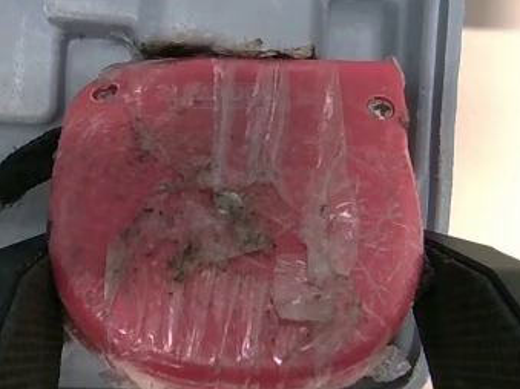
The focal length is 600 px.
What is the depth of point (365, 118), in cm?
9.4
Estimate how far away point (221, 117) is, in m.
0.093
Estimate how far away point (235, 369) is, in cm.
8.1
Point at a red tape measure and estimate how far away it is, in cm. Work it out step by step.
Position in the image: (230, 239)
Opposite edges: (51, 232), (422, 232)
Apparent size = 422 − 51 = 371 px
Real size ≈ 5.5 cm
Distance from the camera = focal length × real size ÷ apparent size = 600 × 5.5 ÷ 371 = 8.9 cm
